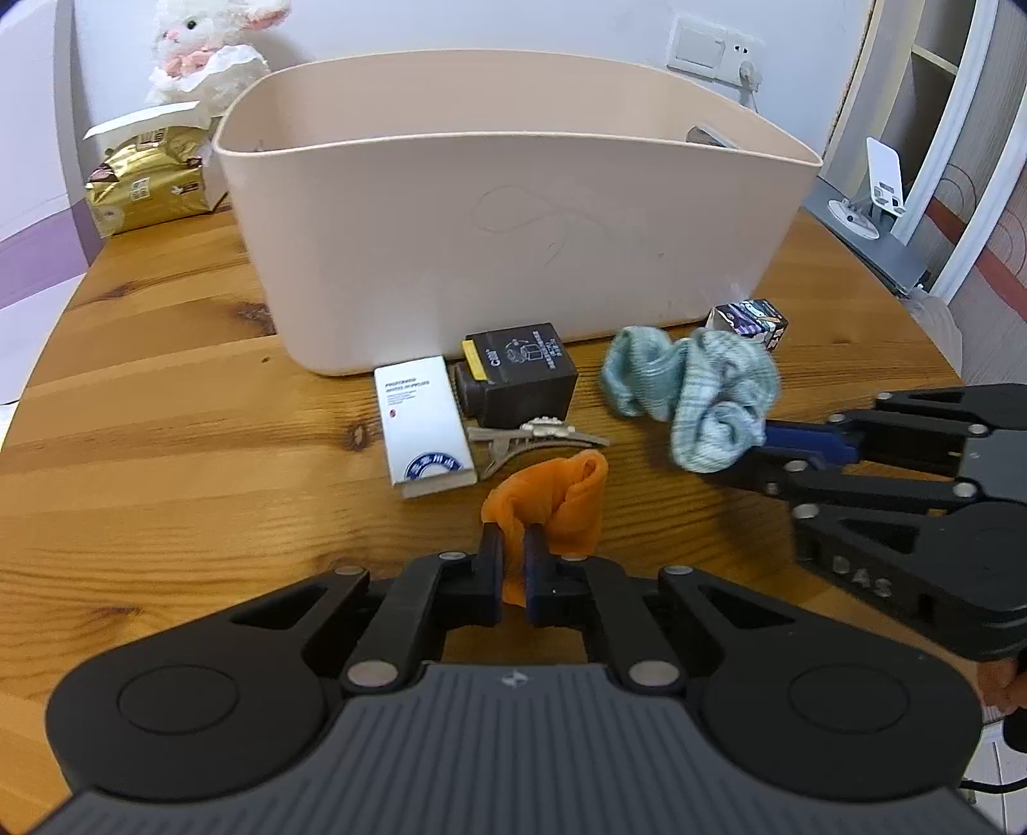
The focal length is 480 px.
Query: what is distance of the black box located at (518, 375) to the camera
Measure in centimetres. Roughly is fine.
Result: Around 19 centimetres.
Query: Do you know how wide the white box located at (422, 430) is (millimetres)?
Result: Probably around 31 millimetres.
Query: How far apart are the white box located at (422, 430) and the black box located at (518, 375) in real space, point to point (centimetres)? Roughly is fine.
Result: Estimated: 4 centimetres.
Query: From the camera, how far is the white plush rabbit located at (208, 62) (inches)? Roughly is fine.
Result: The depth is 11 inches.
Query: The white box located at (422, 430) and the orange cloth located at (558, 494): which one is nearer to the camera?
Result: The nearer one is the orange cloth.
